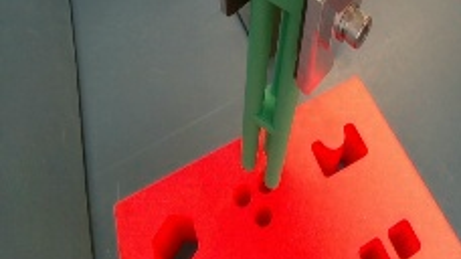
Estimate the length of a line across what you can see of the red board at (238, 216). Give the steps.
Actual size ≈ 24.9 cm
Edges: (116, 216), (441, 216)
Apparent size = 441 - 116 = 325 px
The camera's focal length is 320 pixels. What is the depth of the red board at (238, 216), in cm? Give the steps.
Depth = focal length * actual size / apparent size = 320 * 24.9 / 325 = 24.5 cm
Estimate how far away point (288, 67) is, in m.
0.157
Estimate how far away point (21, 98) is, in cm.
30.7
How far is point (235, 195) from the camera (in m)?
0.256
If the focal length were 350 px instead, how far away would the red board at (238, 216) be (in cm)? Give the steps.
Depth = focal length * actual size / apparent size = 350 * 24.9 / 325 = 26.8 cm
